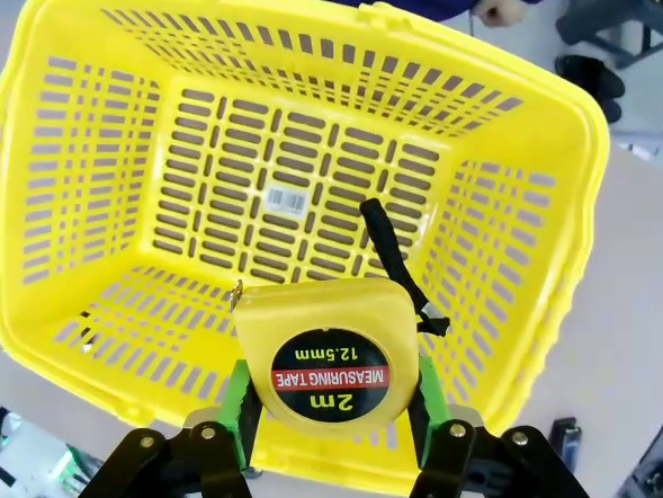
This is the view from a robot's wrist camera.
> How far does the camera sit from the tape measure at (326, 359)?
roughly 0.117 m
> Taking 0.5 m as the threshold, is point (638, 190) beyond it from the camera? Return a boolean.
false
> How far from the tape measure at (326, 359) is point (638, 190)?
roughly 0.396 m
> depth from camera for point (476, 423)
roughly 0.104 m
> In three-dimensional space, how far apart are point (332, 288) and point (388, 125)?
roughly 0.252 m
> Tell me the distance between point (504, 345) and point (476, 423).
roughly 0.136 m
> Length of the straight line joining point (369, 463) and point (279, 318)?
roughly 0.161 m
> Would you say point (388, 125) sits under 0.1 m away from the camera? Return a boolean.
false
